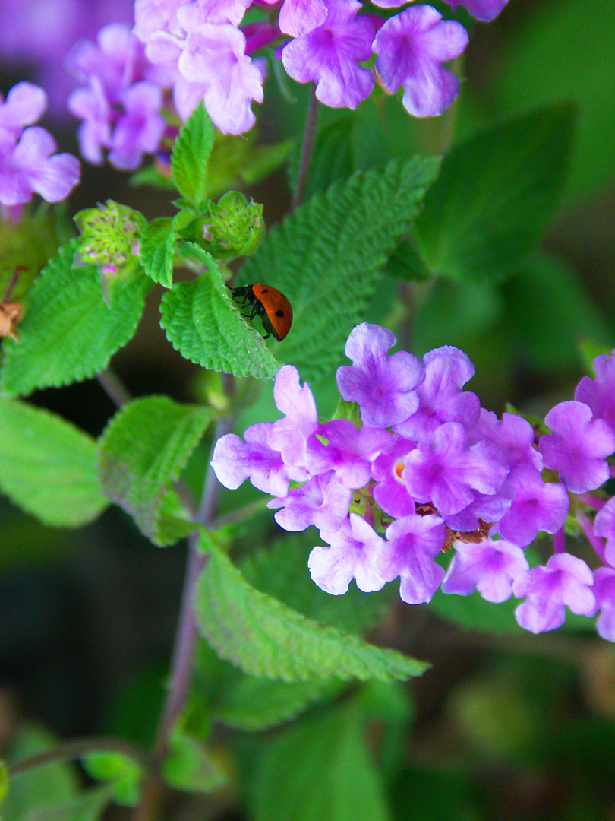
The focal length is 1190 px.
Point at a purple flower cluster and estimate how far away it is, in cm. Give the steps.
Pixel: (116, 96)
Opposite edges: (108, 26), (126, 169)
Apparent size = √((126 − 108)² + (169 − 26)²) = 144 px
Physical size ≈ 1.9 cm
Depth = focal length × physical size ÷ apparent size = 1190 × 1.9 ÷ 144 = 15.7 cm
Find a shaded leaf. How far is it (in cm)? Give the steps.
Pixel: (281, 633)
Opposite edges: (196, 595), (419, 674)
Apparent size = √((419 − 196)² + (674 − 595)²) = 237 px
Physical size ≈ 2.8 cm
Depth = focal length × physical size ÷ apparent size = 1190 × 2.8 ÷ 237 = 14.1 cm
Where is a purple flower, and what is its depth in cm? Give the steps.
Pixel: (419, 58)
Opposite edges: (414, 6), (426, 115)
Apparent size = √((426 − 414)² + (115 − 6)²) = 110 px
Physical size ≈ 1.2 cm
Depth = focal length × physical size ÷ apparent size = 1190 × 1.2 ÷ 110 = 13.0 cm
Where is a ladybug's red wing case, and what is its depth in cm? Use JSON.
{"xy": [266, 308], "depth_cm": 13.4}
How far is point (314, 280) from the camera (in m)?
0.14
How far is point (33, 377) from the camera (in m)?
0.14
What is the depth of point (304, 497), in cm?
12.4
